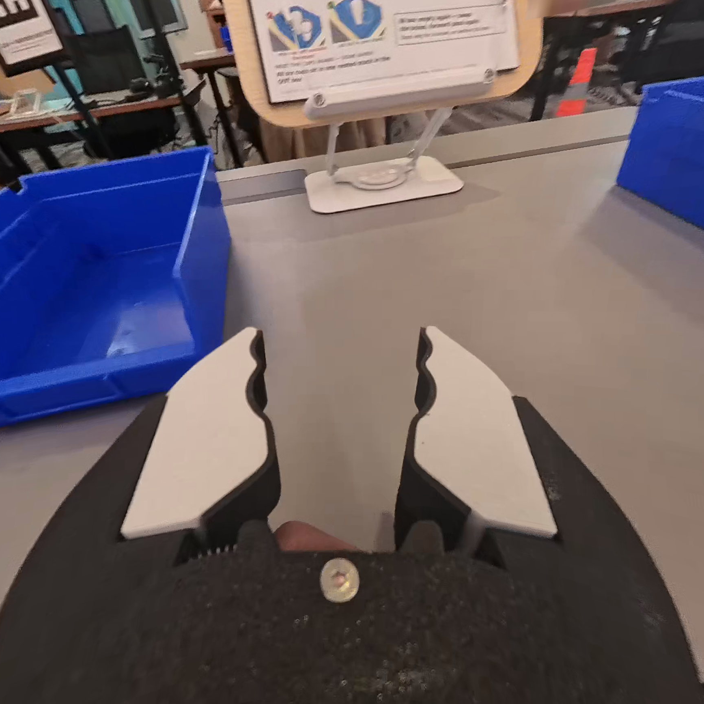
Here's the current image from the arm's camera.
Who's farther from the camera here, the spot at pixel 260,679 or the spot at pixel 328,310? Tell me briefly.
The spot at pixel 328,310.
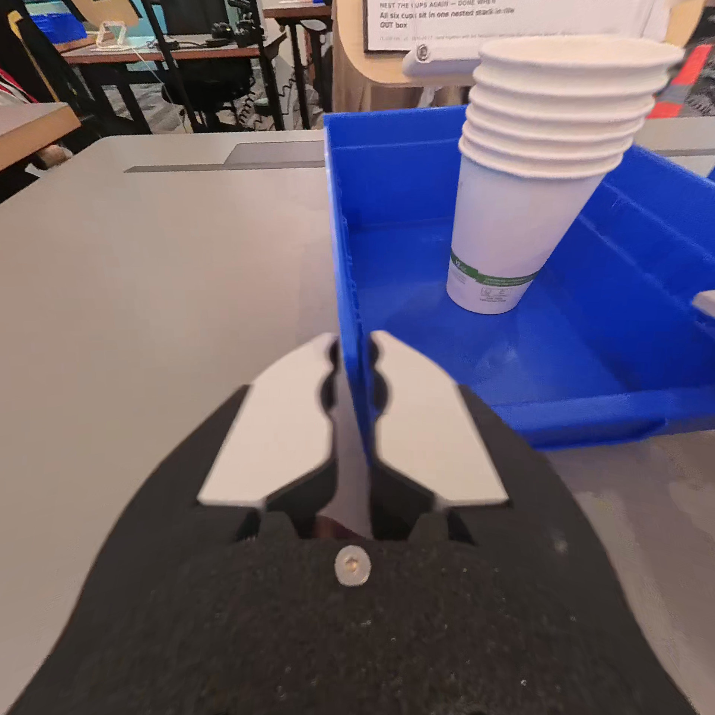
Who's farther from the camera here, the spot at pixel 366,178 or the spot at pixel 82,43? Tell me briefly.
The spot at pixel 82,43.
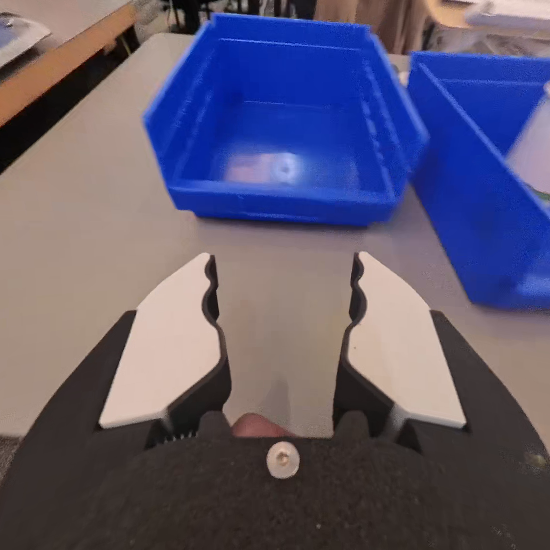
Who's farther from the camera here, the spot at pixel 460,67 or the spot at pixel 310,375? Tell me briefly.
The spot at pixel 460,67.
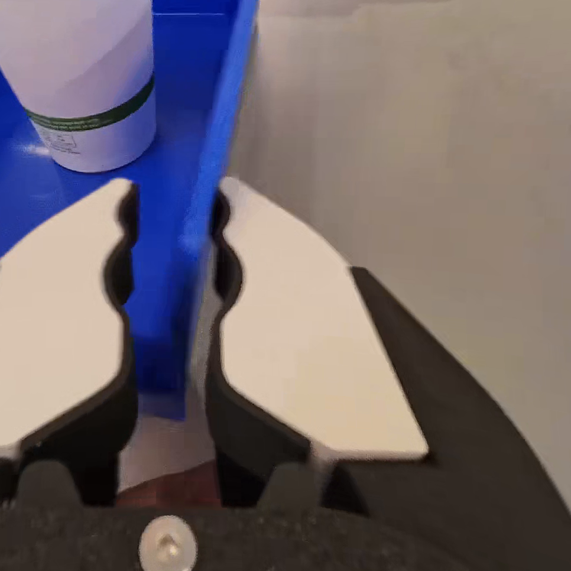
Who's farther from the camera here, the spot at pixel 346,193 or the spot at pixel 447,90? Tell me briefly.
The spot at pixel 447,90.
